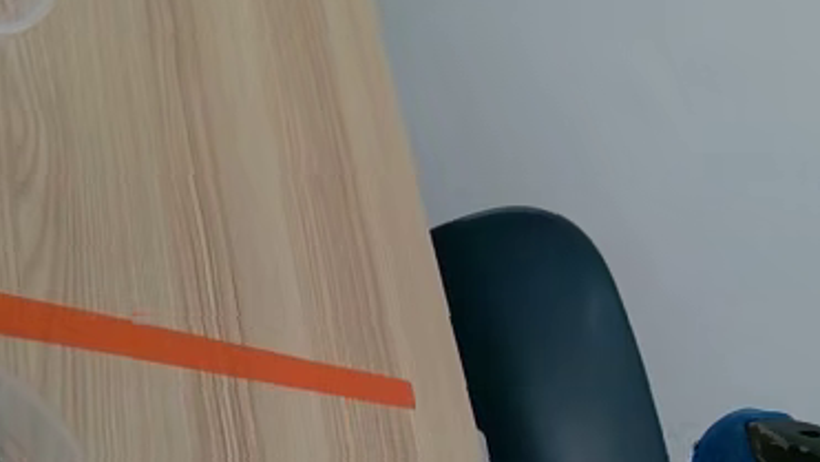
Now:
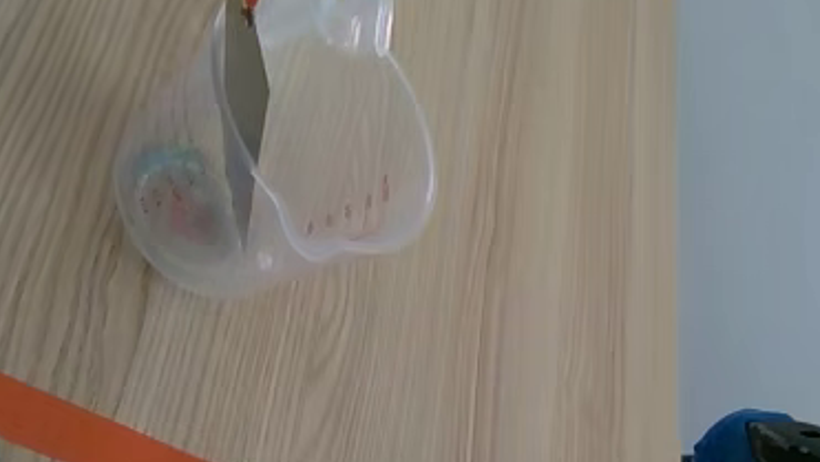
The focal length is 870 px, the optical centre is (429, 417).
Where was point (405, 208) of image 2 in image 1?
out of view
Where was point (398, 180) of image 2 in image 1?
out of view
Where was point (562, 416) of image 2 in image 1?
[293, 196]
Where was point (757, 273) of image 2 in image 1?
[492, 55]
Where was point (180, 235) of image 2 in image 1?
out of view
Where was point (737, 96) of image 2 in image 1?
out of view
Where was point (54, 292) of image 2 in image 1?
out of view
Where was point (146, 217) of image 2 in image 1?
out of view
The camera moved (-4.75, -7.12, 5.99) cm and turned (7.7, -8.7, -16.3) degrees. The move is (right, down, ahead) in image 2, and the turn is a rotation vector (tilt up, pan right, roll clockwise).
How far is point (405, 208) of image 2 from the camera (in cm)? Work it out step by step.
In image 1: out of view, so can't triangulate
Depth ~ 30.9 cm
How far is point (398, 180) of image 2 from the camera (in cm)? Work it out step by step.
In image 1: out of view, so can't triangulate
Depth ~ 31.8 cm
